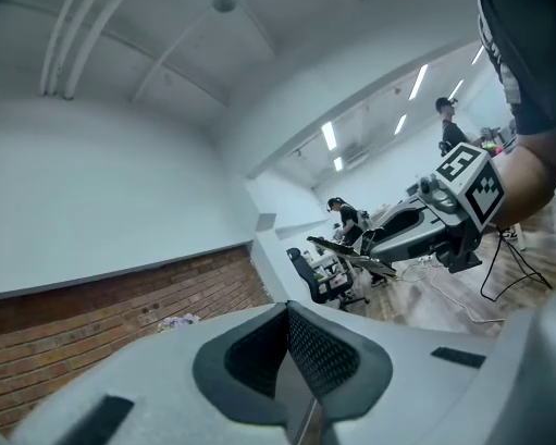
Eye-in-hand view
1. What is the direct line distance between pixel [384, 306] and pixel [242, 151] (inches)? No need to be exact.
100
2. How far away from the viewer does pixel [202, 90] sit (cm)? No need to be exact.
152
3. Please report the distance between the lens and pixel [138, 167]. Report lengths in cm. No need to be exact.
98
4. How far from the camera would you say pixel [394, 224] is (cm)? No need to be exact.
21
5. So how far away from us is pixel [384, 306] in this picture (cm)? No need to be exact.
165
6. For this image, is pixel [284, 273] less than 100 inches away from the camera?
yes
